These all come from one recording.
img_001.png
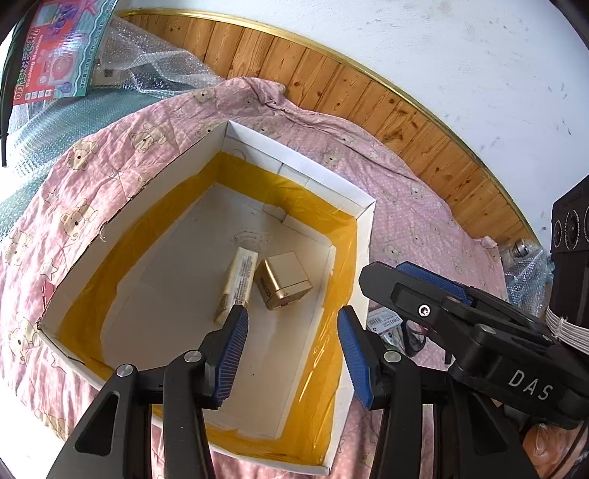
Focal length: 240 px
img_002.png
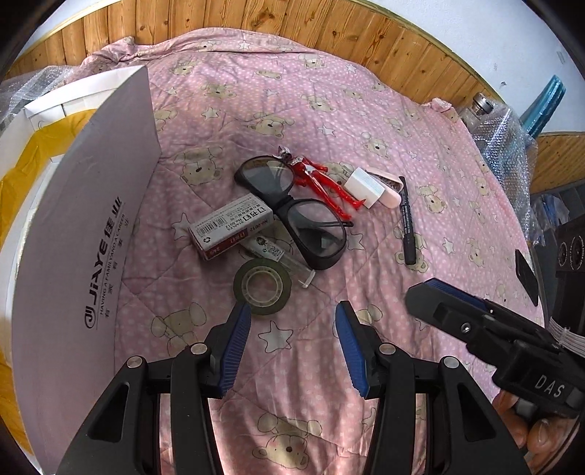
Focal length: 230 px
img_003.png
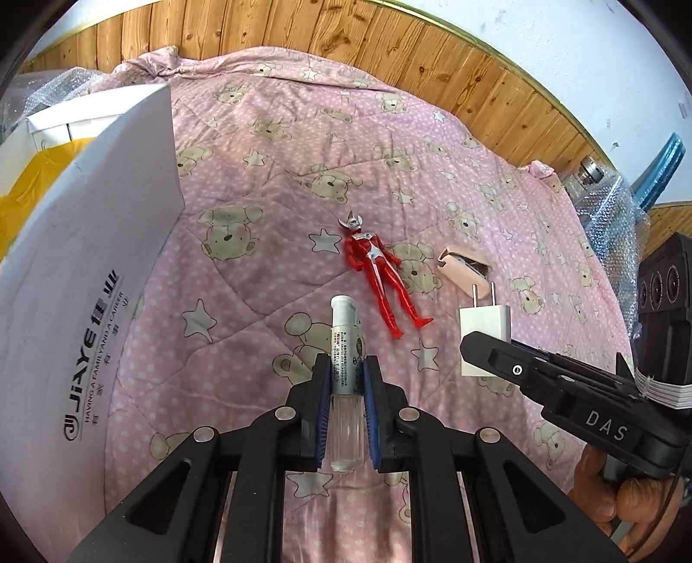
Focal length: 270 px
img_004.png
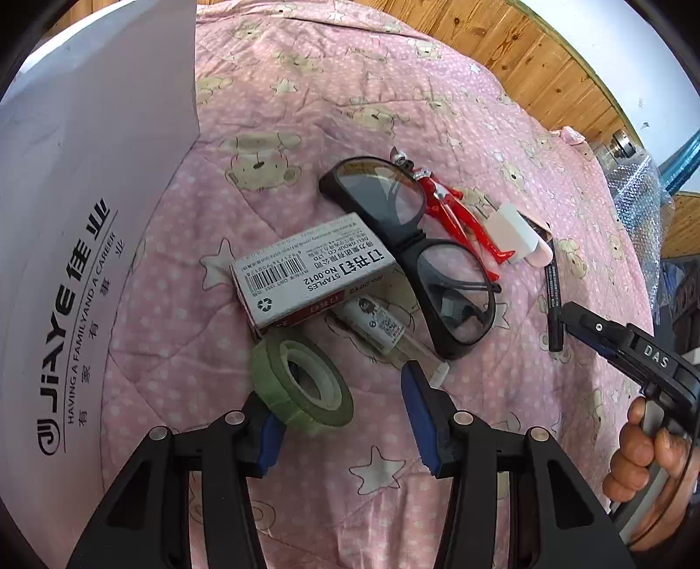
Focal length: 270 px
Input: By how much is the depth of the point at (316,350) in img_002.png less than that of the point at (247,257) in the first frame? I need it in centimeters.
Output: 7 centimetres
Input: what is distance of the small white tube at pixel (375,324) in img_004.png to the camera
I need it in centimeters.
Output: 13 centimetres
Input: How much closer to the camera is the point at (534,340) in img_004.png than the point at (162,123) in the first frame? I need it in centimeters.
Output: 18 centimetres
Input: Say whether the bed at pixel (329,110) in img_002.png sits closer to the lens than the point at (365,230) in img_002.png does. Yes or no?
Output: no
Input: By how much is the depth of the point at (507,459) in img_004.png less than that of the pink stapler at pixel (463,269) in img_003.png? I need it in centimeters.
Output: 18 centimetres
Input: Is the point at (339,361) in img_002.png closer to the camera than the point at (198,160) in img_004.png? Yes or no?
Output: no
